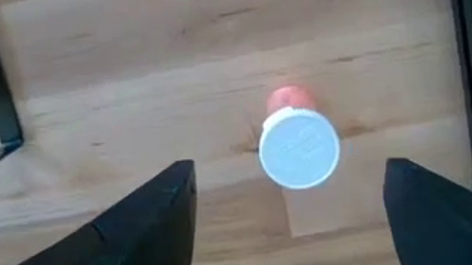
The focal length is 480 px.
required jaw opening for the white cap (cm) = 2.6
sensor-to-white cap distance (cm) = 15.9
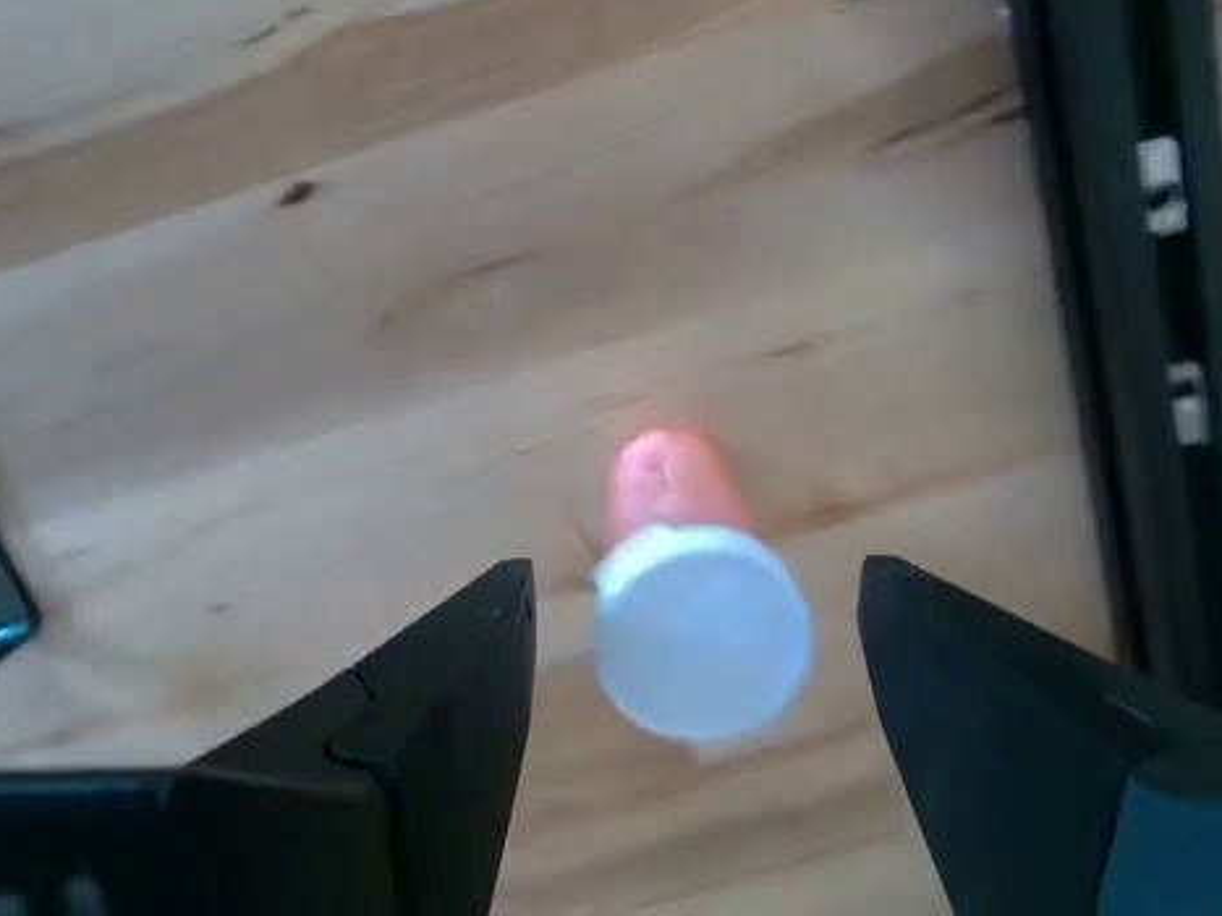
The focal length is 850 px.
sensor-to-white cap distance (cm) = 10.1
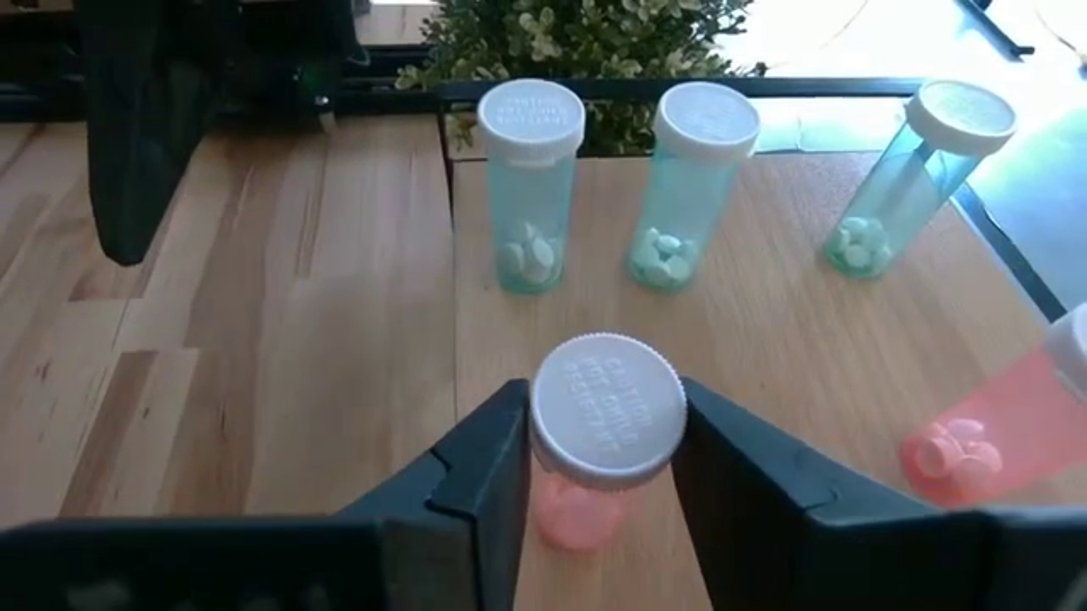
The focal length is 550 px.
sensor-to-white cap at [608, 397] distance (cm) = 9.3
